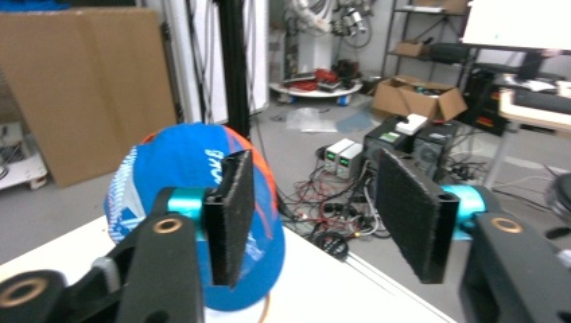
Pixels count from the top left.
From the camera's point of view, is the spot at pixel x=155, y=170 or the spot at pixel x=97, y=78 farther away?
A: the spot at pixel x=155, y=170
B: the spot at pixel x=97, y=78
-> B
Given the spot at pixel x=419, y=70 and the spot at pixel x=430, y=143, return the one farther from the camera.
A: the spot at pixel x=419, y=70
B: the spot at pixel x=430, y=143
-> A
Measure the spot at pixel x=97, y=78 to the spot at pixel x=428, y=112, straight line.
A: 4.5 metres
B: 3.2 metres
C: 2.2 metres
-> C
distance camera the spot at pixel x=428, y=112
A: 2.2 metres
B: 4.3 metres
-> A
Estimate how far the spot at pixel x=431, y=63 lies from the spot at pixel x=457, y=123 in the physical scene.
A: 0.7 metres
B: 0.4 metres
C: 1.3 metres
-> A
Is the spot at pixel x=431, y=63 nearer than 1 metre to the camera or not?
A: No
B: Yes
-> A
